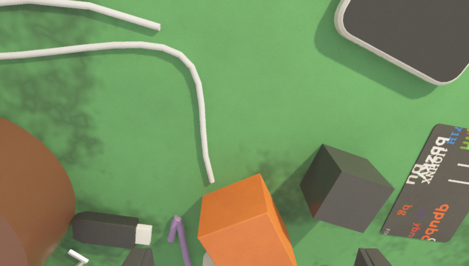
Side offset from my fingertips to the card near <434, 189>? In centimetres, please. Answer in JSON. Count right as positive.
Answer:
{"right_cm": 12.4}
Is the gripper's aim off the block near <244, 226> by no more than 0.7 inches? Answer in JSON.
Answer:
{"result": true}
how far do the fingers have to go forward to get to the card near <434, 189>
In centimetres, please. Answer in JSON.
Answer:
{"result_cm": 6.5}
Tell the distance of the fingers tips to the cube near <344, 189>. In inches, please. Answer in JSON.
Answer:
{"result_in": 2.3}
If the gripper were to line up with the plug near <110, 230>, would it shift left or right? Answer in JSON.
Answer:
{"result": "left"}
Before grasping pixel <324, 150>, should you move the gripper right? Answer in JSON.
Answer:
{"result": true}
